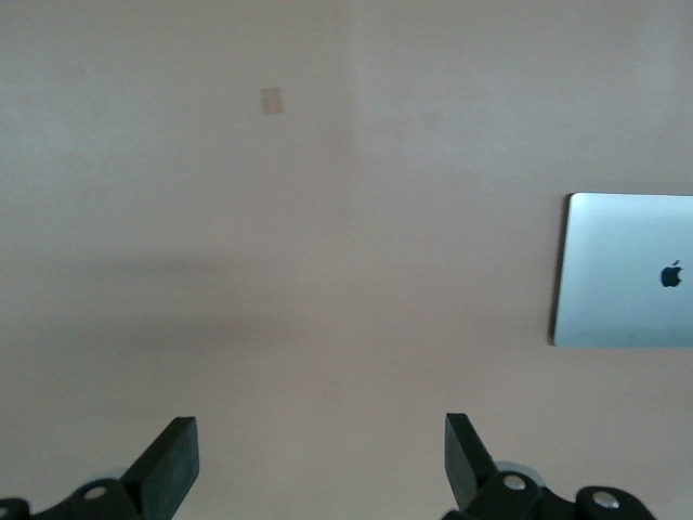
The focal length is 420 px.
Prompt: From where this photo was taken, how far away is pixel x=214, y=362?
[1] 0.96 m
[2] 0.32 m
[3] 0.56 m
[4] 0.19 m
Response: 3

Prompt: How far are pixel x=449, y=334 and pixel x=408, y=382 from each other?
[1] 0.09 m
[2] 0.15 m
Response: 1

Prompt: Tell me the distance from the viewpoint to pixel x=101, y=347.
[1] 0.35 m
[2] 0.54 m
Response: 2

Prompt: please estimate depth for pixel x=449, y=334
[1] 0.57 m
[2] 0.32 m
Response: 1

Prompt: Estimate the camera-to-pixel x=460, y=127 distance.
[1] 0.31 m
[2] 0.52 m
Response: 2

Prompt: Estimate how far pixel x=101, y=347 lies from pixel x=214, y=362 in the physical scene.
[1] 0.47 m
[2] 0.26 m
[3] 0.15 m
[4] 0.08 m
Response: 3

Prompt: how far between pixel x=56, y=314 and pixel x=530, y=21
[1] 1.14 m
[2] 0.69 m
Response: 2

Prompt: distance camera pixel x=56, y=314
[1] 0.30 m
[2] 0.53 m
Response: 2

